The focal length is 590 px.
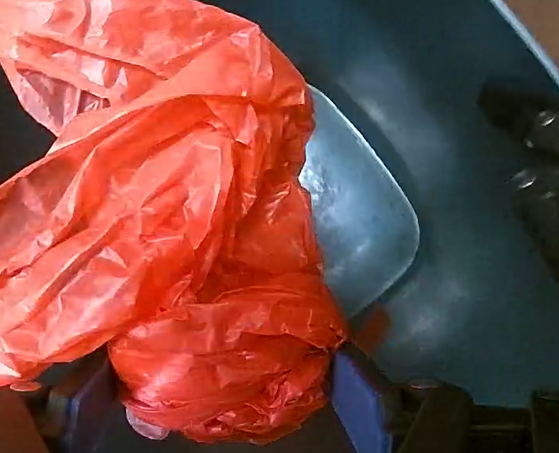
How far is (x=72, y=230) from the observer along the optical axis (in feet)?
0.340

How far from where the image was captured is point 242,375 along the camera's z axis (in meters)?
0.117

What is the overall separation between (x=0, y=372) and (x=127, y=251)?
0.120ft

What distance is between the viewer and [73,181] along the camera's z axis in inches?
4.05

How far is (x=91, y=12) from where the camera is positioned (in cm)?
11.0

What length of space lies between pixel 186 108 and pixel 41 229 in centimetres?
3.6

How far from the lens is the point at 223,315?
0.116 metres

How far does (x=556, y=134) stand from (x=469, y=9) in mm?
59

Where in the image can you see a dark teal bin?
[373, 8]

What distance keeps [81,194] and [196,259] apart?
0.025m

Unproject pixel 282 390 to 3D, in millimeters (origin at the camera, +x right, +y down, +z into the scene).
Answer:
(1, 36, 124)

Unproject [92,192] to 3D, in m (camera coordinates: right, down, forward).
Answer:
(-0.034, -0.006, 0.104)

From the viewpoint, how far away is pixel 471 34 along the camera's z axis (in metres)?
0.185

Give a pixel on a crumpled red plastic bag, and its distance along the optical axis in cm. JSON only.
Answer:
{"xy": [105, 197], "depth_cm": 10.6}

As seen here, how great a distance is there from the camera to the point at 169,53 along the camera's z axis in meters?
0.112

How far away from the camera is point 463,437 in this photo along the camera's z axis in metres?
0.084
